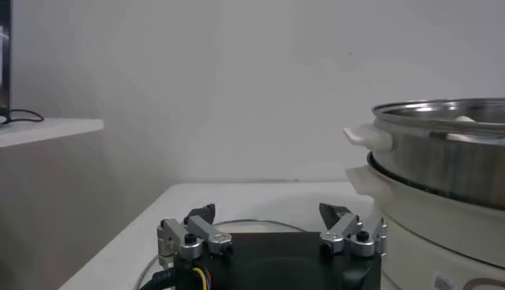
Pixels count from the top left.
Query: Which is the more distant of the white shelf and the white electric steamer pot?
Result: The white shelf
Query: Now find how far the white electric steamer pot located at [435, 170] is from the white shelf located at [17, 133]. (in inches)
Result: 21.1 inches
